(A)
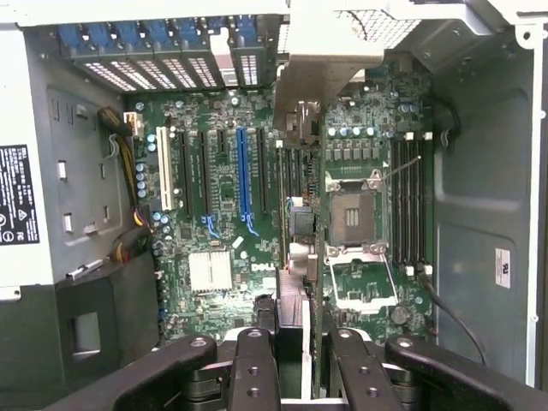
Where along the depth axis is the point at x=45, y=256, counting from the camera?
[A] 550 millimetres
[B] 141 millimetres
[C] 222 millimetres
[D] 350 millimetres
C
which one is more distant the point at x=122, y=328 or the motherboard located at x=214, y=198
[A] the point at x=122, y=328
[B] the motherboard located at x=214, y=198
B
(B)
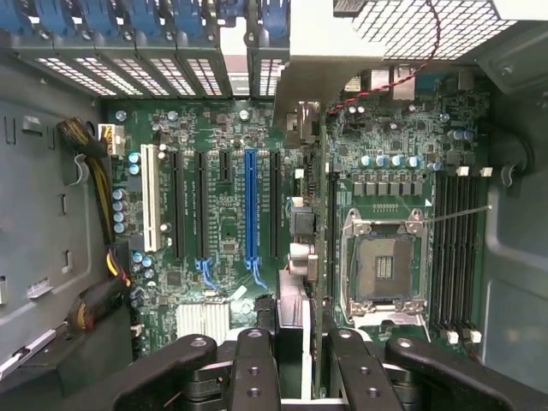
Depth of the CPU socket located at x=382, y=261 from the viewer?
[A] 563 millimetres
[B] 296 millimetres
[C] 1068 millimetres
B
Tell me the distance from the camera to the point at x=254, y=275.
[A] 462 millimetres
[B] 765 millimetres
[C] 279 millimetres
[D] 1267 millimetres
C
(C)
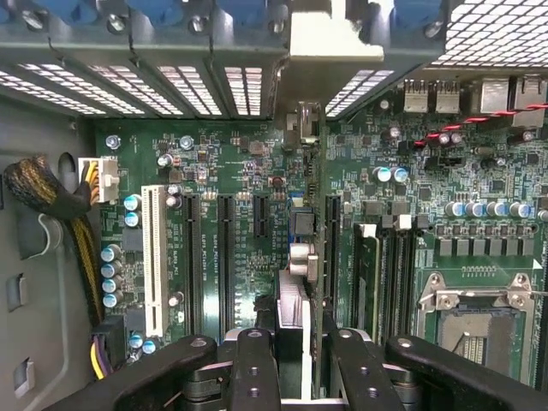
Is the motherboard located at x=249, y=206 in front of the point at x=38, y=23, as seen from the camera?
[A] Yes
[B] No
B
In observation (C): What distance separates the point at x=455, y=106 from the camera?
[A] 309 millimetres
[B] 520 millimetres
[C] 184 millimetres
C
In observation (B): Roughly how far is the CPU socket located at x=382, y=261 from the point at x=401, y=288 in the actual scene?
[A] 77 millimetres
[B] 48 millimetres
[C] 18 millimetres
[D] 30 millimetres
D
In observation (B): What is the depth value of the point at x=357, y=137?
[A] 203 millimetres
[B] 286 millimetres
B
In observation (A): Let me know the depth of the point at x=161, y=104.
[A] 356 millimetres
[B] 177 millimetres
A
